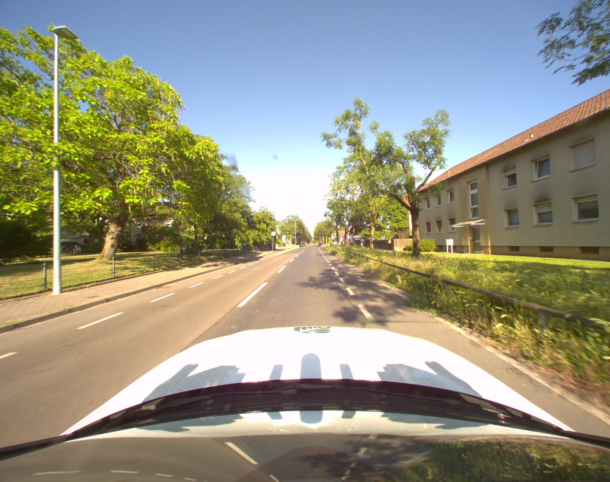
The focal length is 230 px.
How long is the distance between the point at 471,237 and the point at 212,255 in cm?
2387

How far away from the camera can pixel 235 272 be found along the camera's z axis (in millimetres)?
11546

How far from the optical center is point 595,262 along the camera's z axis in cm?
1004

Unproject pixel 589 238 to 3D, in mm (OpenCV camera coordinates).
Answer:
(14357, -60, 11708)

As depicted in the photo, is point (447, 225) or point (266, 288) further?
point (447, 225)

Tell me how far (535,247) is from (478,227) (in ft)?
15.3

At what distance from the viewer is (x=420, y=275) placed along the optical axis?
21.9 ft

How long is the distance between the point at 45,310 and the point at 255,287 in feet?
15.8

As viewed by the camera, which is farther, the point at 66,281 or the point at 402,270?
the point at 66,281

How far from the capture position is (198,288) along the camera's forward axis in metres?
7.55

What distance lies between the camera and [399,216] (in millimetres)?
40266

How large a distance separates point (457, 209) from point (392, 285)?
1813cm

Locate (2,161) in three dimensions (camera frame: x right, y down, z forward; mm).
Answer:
(-10307, -2592, 7663)

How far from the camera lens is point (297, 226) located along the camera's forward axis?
75817 mm

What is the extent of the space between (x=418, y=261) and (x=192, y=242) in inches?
765

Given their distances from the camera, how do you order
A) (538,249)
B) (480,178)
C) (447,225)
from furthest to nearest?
(447,225) → (480,178) → (538,249)

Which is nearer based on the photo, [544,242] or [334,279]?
[334,279]

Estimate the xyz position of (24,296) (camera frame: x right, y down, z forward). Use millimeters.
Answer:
(-8092, 1596, 6481)

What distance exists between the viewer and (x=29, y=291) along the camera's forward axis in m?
6.95

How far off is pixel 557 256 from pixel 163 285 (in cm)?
2043

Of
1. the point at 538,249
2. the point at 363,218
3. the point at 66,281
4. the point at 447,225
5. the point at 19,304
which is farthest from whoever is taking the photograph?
the point at 363,218

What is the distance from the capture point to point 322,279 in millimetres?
8966

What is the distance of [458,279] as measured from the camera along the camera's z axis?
4.65m
